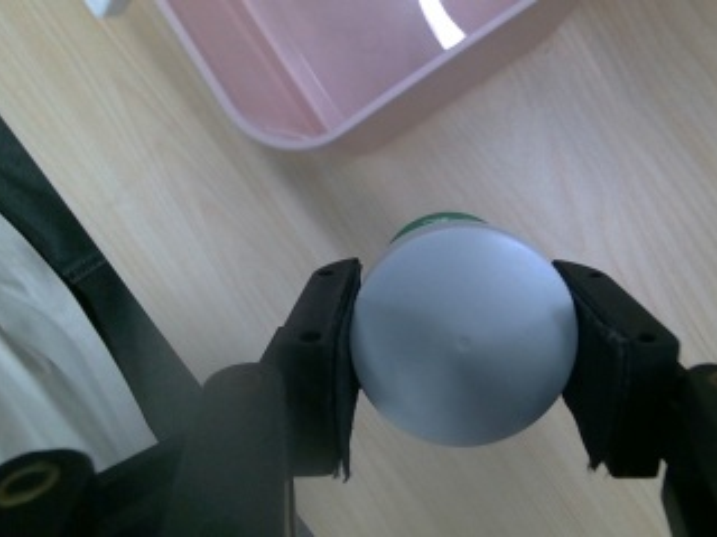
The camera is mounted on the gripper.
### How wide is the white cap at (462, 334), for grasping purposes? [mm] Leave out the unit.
40

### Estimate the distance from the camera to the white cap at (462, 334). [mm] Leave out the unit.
83

